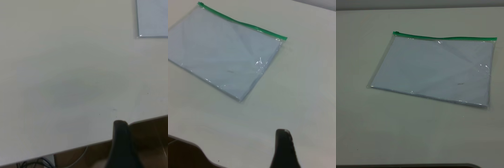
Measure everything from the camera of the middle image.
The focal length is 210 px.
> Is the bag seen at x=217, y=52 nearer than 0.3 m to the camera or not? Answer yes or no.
no
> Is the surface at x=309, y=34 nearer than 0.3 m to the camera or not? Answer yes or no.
no
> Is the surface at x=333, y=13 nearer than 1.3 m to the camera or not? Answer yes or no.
yes
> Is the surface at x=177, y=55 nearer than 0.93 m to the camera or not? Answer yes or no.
yes
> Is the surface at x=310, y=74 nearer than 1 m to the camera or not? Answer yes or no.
yes
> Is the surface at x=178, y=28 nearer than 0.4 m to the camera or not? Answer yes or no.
no
